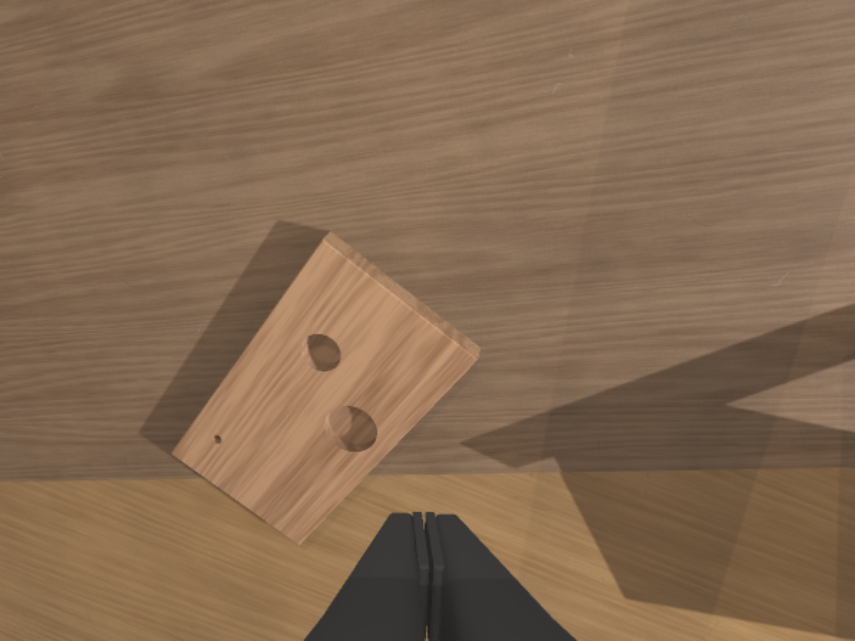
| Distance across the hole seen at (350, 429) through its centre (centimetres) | 2.2 |
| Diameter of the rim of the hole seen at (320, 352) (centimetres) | 1.6 |
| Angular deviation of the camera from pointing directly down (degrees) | 27 |
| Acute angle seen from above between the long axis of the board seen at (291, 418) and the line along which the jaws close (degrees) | 57 |
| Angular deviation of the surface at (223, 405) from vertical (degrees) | 90 |
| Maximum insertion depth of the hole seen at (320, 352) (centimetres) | 0.7 |
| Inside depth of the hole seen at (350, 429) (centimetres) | 0.6 |
